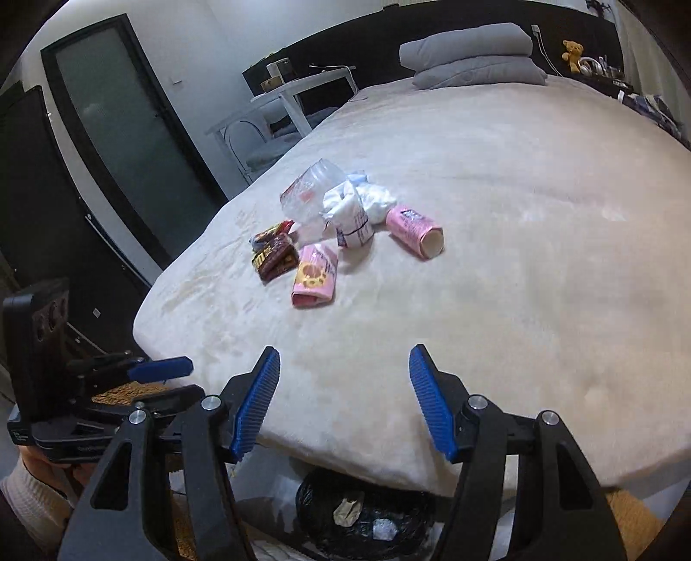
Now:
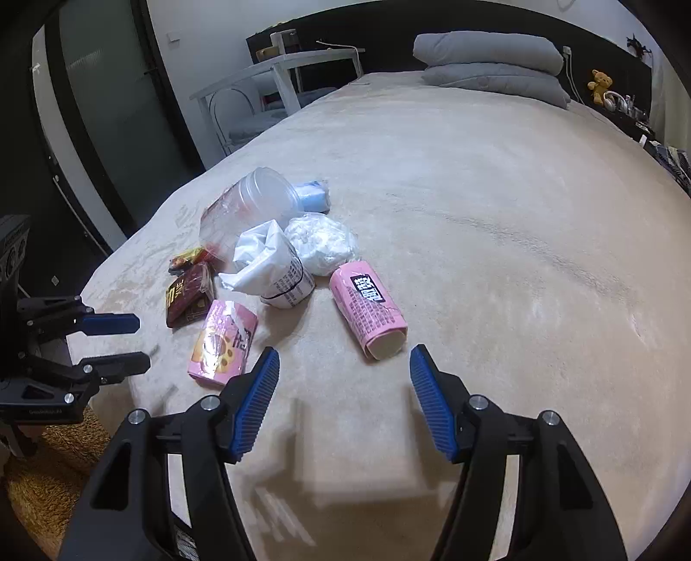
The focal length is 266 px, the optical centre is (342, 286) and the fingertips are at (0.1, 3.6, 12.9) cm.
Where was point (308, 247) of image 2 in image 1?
[366, 203]
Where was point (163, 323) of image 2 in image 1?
[253, 283]
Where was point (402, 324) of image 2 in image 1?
[439, 226]
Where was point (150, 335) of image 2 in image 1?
[240, 295]
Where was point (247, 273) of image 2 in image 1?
[338, 208]
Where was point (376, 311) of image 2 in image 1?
[421, 222]
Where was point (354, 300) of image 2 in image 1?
[406, 221]
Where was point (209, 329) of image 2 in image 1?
[305, 262]
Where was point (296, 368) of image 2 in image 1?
[375, 275]
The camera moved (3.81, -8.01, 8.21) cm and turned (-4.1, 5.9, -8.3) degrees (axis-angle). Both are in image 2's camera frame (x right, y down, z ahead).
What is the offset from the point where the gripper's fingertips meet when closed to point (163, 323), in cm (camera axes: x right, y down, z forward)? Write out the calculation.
Match in image 1: (253, 283)
Lens distortion: too large to triangulate
Depth ≈ 21.7 cm
Right of the camera ≈ -17.6 cm
Down from the camera ≈ 3.7 cm
From the fingertips = (right, down, depth) - fingertips = (-17.6, 3.7, 21.7) - (0.1, 3.6, 12.9) = (-17.7, 0.1, 8.8) cm
Would the fingertips close on that exact spot? no
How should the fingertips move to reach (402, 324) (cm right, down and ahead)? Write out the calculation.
Match in image 1: (439, 226)
Lens distortion: small
Corrected for the turn = (439, 226) rotated by (4.1, -5.9, 8.3) degrees = (419, 221)
Shift in y = 221 - 324 = -103 px
Pixels from centre = 221 - 286 = -65 px
Depth = (focal length * move down - pixels from centre * move ahead) / shift = (266 * (-8.01) - (-65) * 8.21) / (-103) = (-2130.66 - (-533.65)) / (-103) = -1597.01 / (-103) = 15.5 cm
Right of the camera = (x - centre x) * depth / focal length = (402 - 342) * 15.5 / 266 = 3.5 cm
Down from the camera = (y - centre y) * depth / focal length = (324 - 286) * 15.5 / 266 = 2.2 cm
From the fingertips = (right, down, depth) - fingertips = (3.5, 2.2, 15.5) - (0.1, 3.6, 12.9) = (3.4, -1.4, 2.6) cm
Would the fingertips close on that exact spot? no
